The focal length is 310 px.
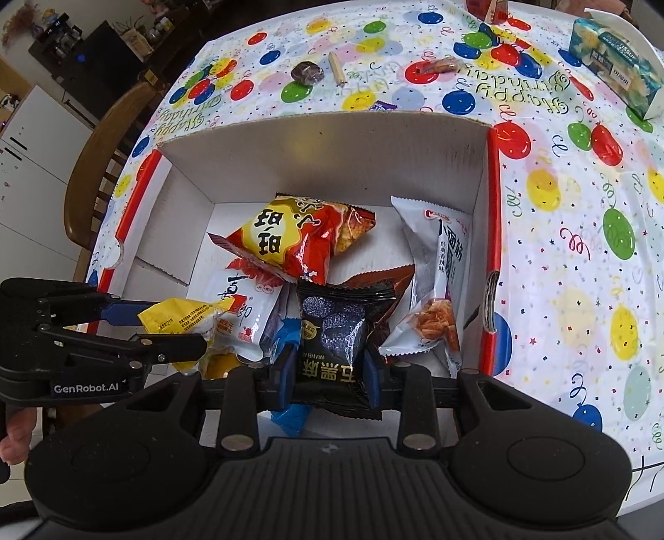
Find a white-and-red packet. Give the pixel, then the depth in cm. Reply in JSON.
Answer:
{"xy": [245, 307], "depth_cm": 24.3}

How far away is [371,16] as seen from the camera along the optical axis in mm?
390

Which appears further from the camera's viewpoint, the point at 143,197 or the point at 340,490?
the point at 143,197

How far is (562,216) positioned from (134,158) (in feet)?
1.996

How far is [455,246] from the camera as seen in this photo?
0.197 meters

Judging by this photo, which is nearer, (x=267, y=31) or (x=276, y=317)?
(x=276, y=317)

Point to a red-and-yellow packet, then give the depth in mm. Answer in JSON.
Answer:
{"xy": [291, 241], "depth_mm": 205}

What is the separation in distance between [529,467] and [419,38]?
49.5cm

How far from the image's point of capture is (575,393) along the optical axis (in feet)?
0.577

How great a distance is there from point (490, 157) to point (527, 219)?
116 millimetres

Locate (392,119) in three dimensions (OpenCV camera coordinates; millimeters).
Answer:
(40, -98, 173)

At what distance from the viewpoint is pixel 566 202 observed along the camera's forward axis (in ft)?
0.725

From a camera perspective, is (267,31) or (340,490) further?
(267,31)

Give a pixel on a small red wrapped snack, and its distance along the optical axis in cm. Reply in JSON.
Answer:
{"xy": [436, 66], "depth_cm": 30.7}

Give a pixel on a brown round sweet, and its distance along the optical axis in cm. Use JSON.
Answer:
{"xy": [306, 71], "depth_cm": 34.0}

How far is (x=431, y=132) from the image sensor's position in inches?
6.84

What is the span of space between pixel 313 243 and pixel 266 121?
0.096 m

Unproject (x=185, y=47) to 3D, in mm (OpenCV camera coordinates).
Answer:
(-1327, -2121, 2062)

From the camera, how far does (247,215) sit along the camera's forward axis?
1.024 ft

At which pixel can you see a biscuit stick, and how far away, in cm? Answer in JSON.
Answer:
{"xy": [336, 69], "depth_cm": 34.6}

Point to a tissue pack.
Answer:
(613, 62)

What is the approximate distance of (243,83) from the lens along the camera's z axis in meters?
0.405

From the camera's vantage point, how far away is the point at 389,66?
33.4 centimetres
